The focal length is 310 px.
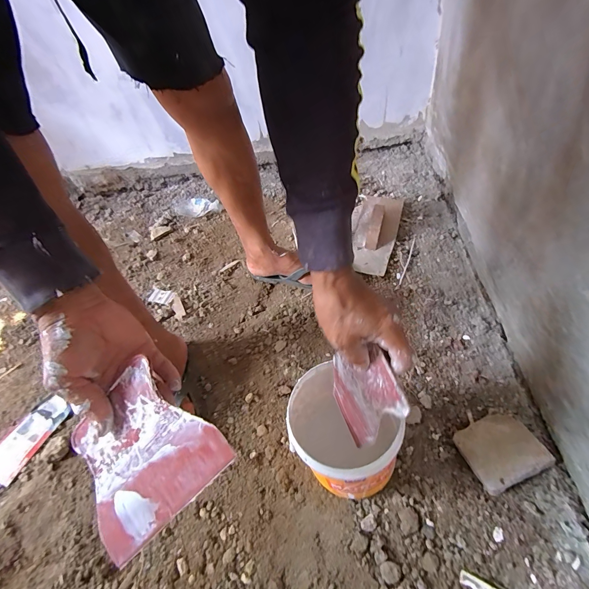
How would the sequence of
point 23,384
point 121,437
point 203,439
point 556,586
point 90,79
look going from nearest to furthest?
1. point 203,439
2. point 121,437
3. point 556,586
4. point 23,384
5. point 90,79

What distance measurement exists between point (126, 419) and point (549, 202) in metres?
0.593

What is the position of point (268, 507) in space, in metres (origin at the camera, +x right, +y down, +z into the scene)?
(-0.041, 0.337, 0.489)

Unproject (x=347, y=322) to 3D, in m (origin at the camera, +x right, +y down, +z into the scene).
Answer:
(0.054, 0.029, 0.316)

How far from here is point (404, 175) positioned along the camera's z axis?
104.2 cm

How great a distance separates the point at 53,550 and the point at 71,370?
43.6 cm

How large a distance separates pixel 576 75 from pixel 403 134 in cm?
72.7

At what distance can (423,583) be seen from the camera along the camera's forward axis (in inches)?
15.98

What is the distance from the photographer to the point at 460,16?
0.731m

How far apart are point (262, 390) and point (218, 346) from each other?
0.533ft

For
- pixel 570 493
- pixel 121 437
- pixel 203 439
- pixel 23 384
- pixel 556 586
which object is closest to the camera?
pixel 203 439

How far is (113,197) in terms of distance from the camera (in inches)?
46.95

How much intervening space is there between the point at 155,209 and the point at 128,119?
0.955 ft

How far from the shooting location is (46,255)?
288 mm

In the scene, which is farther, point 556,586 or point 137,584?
point 137,584

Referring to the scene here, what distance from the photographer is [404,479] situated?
488mm

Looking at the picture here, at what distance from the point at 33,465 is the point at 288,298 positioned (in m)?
0.607

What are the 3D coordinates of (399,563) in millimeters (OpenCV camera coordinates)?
(143, 365, 422)

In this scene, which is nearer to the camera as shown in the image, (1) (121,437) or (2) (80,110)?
(1) (121,437)

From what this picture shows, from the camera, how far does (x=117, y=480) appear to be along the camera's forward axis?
0.949ft

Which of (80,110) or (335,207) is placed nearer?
(335,207)

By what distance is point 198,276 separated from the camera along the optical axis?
89.6 centimetres

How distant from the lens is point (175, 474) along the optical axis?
0.882ft
